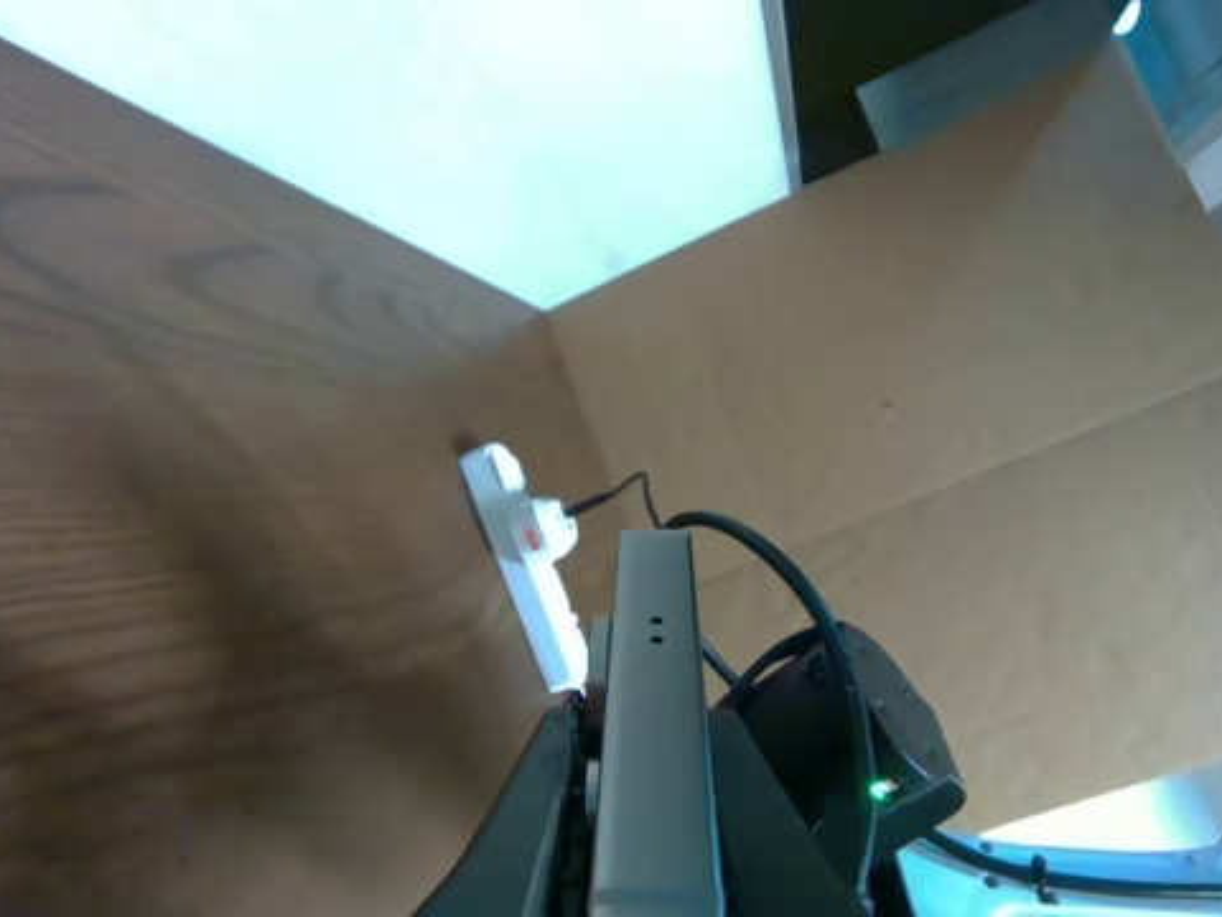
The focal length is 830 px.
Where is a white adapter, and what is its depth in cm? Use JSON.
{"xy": [528, 526], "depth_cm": 64.8}
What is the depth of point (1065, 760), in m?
0.961
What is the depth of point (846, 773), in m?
0.244
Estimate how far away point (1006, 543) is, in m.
0.979
